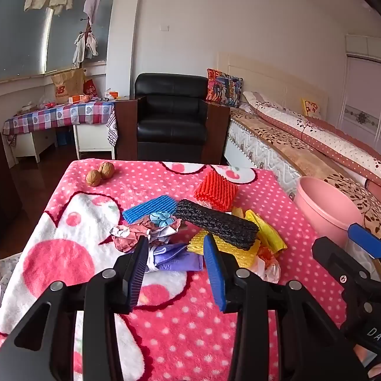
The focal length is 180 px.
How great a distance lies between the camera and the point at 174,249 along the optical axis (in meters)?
0.205

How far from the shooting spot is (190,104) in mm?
1635

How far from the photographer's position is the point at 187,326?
0.486ft

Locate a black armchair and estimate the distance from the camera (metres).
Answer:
[171,116], 1.523 metres

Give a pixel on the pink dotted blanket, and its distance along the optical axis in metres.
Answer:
[175, 331], 0.142 metres

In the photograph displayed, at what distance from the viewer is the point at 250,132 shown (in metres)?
1.072

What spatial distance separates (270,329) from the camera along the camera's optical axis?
0.474 ft

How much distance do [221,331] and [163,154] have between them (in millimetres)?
1408

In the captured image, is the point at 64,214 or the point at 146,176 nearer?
the point at 64,214

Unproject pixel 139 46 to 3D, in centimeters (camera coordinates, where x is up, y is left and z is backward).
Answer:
(159.7, 52.0, -145.6)

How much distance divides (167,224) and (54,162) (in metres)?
1.751

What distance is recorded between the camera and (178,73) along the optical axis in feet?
5.494

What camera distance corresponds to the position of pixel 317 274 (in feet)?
0.691

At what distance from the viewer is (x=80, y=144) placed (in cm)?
138.3

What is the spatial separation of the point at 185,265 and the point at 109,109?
138.9 cm

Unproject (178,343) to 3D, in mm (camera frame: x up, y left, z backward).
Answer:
(-150, 8, -130)

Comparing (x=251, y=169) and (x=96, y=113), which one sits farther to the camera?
(x=96, y=113)

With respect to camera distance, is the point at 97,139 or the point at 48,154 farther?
the point at 48,154

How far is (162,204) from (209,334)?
0.689ft
